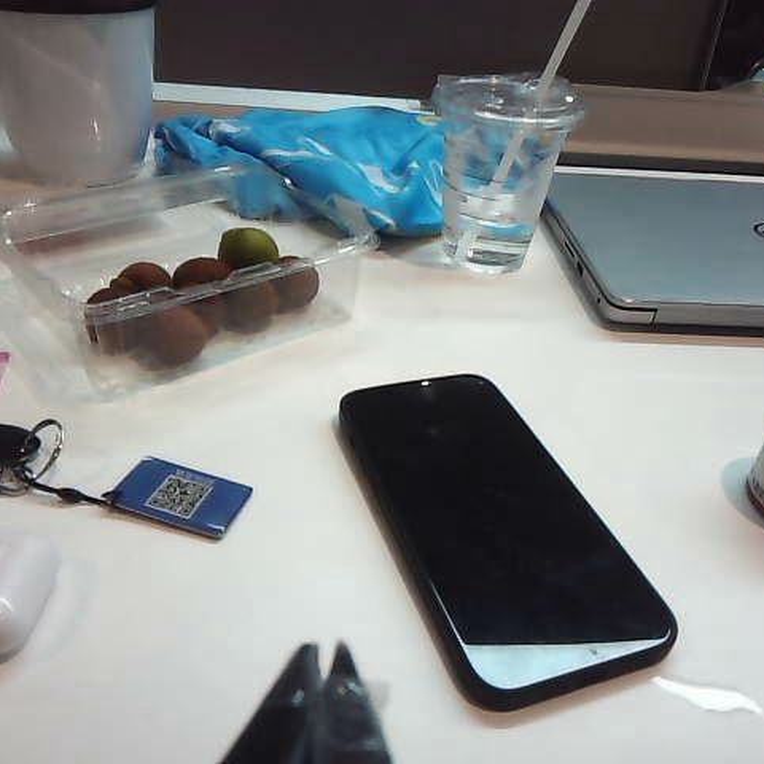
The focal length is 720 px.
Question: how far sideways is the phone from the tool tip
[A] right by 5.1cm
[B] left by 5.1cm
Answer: [A]

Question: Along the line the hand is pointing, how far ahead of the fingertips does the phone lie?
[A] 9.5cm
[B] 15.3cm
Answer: [B]

